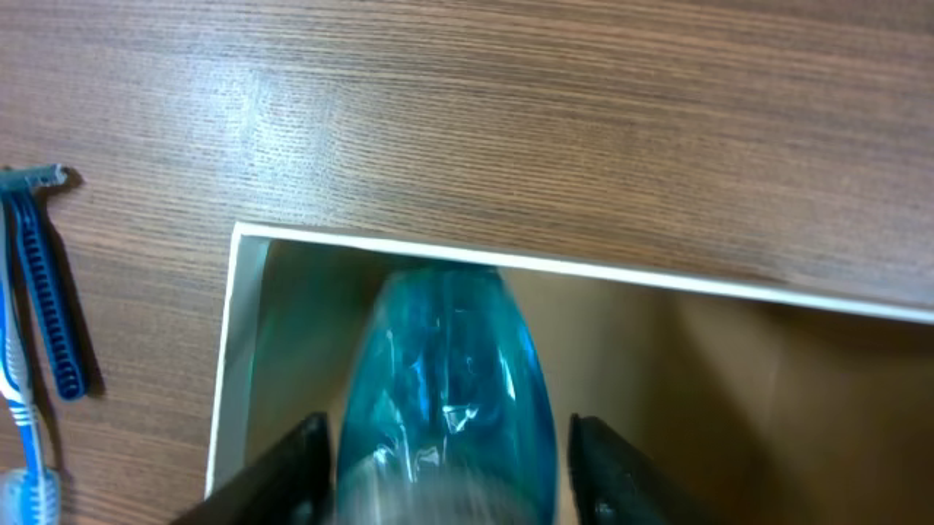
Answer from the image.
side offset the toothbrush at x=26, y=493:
left by 0.21 meters
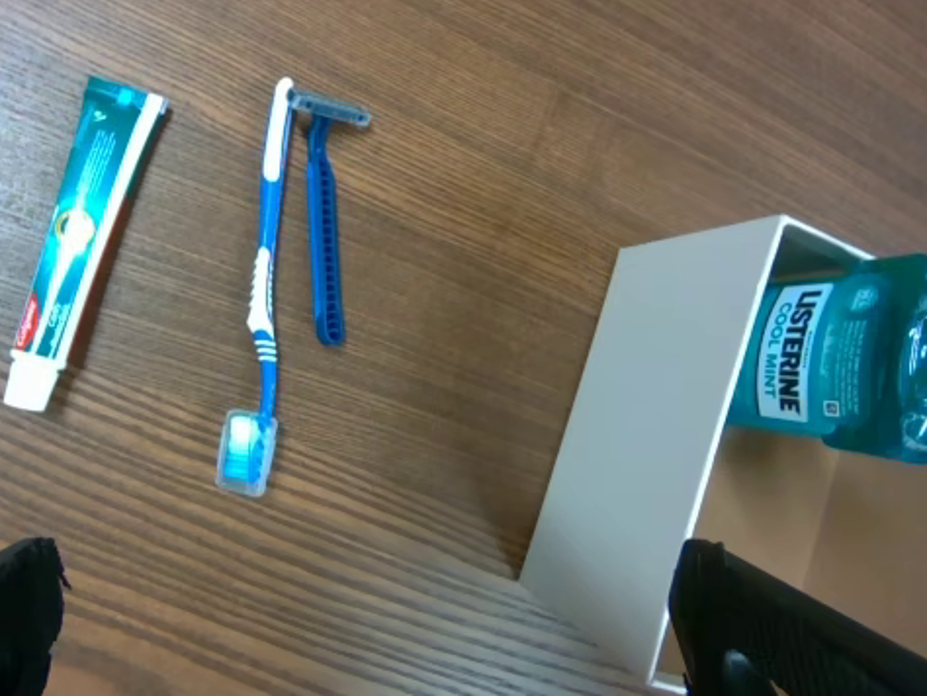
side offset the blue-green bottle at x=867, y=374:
right by 0.18 meters
